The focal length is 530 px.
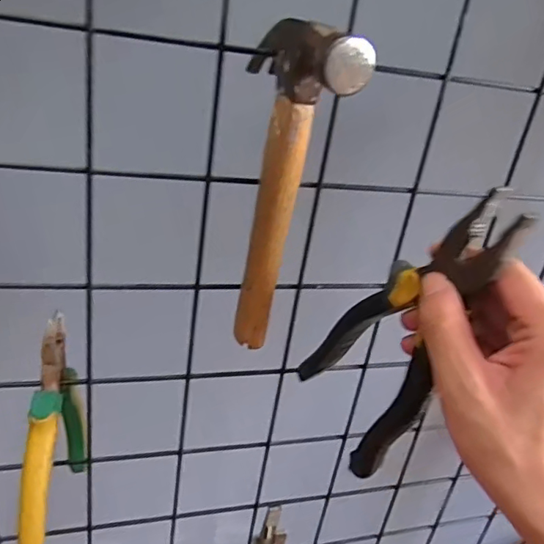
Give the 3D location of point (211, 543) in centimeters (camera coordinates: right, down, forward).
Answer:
(-9.1, 40.7, 79.7)

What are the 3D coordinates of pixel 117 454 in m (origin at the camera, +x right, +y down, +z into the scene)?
(-0.113, 0.134, 0.391)

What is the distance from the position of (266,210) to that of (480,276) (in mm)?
119

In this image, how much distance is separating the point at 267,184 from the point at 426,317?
11.1 cm

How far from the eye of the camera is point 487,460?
250mm

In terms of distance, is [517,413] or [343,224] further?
[343,224]

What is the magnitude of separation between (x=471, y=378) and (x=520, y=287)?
0.166ft

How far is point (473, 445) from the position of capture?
253 mm

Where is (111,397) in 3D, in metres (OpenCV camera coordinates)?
(-0.120, 0.094, 0.398)

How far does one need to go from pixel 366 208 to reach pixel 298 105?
14.0cm

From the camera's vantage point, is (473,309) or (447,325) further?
(473,309)

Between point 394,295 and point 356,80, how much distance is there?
12.2 cm

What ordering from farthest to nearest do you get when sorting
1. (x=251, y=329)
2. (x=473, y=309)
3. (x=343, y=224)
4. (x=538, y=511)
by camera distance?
(x=343, y=224)
(x=251, y=329)
(x=473, y=309)
(x=538, y=511)

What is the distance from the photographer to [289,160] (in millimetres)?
283

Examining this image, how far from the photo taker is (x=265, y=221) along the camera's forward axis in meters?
0.303

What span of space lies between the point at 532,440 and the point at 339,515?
1.541ft

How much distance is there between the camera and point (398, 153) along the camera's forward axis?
0.416m

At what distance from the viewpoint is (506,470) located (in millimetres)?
245

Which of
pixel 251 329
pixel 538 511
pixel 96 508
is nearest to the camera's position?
pixel 538 511

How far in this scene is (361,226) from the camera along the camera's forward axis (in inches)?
15.62

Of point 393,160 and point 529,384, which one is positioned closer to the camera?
point 529,384

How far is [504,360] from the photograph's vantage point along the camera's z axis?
0.844 feet

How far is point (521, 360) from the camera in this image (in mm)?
249
